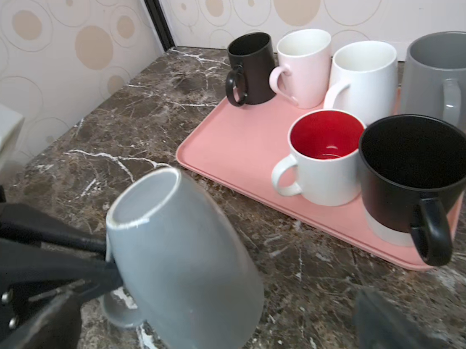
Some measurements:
The pink tray at (235, 146) stays put; to reach it, must the handle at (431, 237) move farther from the camera or closer to it? farther
Which vertical direction in the frame gets the pink tray at (235, 146) over to the handle? down
To get to the grey mug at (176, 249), what vertical direction in the photo does the pink tray at (235, 146) need to move in? down
For the grey mug to end up at the handle, does it shift right or left? right
Imagine someone sliding the pink tray at (235, 146) over to the handle. Right or left, in the image? right
